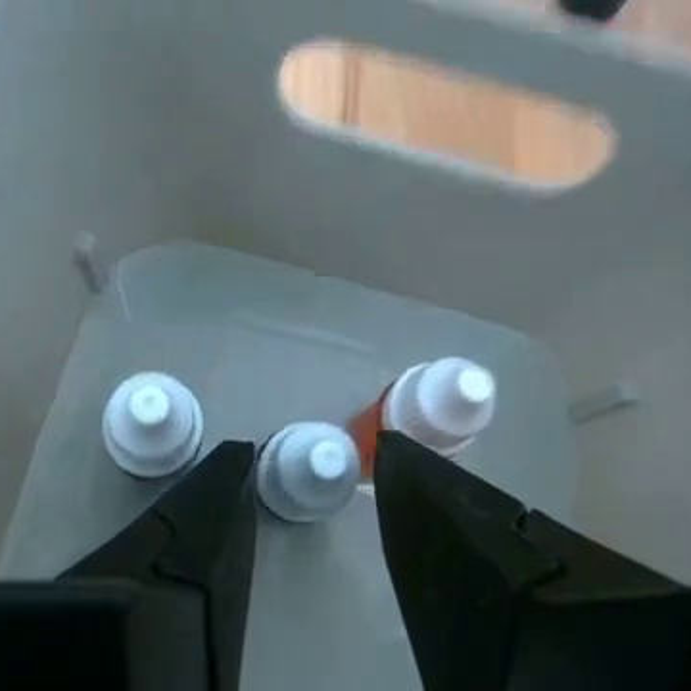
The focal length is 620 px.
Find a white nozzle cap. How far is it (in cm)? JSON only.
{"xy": [442, 394], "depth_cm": 10.1}
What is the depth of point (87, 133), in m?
0.109
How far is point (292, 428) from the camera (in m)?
0.118
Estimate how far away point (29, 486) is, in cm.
12.7
